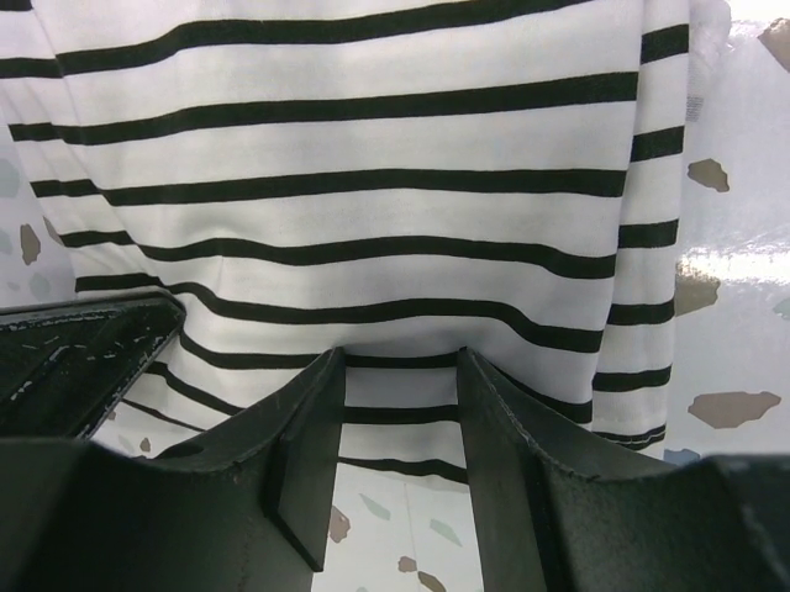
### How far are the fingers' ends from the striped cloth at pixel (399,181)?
Distance is 5.5 centimetres.

